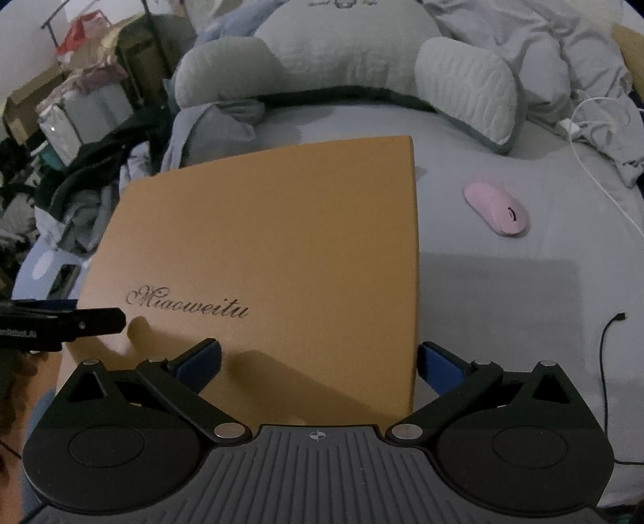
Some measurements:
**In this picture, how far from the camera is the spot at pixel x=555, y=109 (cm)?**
48.3 centimetres

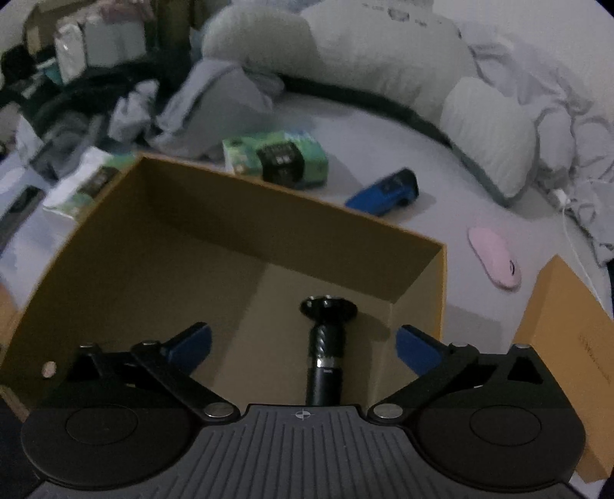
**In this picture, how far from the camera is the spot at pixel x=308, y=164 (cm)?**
36.4 centimetres

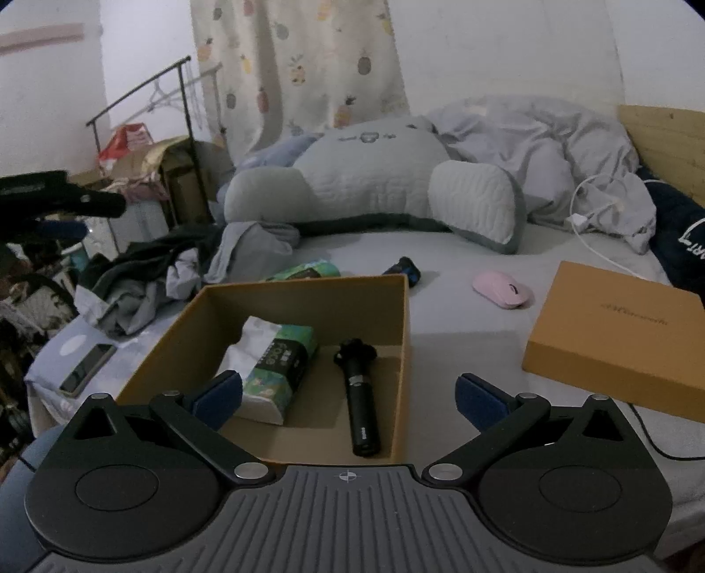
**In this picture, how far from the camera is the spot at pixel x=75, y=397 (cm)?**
43.6 centimetres

